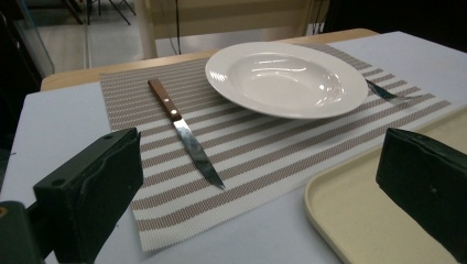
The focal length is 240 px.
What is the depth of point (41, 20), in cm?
266.6
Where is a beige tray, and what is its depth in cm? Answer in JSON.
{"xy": [371, 233], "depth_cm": 18.7}
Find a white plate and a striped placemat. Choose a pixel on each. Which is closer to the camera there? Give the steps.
White plate: pixel (284, 79), depth ≈ 36.6 cm
Striped placemat: pixel (268, 151), depth ≈ 25.4 cm
Compare the depths: 25.4 < 36.6
Answer: striped placemat
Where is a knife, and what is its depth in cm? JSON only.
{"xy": [193, 147], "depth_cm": 24.8}
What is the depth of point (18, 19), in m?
1.02
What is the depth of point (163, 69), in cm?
38.8
